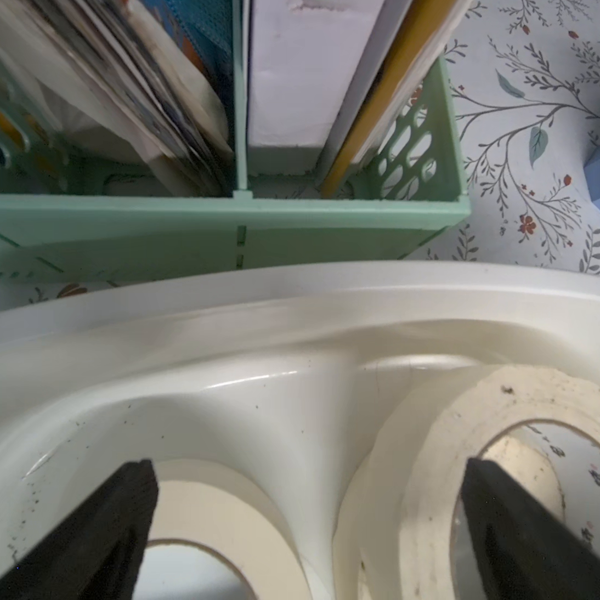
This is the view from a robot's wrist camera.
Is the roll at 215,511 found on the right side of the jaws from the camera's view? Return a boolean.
False
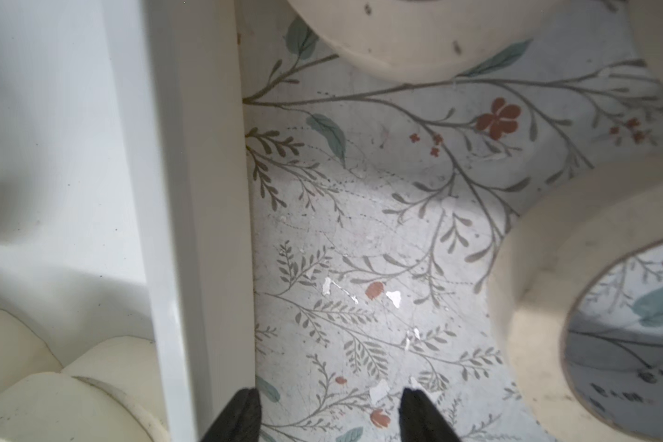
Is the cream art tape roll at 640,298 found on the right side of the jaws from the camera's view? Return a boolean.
True
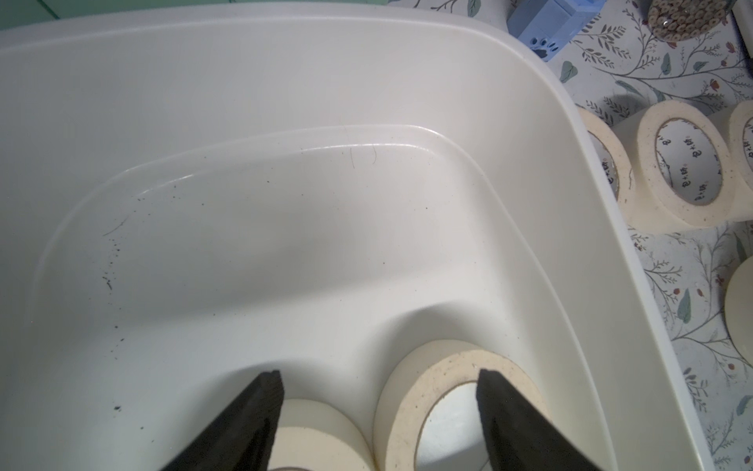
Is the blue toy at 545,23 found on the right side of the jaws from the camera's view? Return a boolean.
True
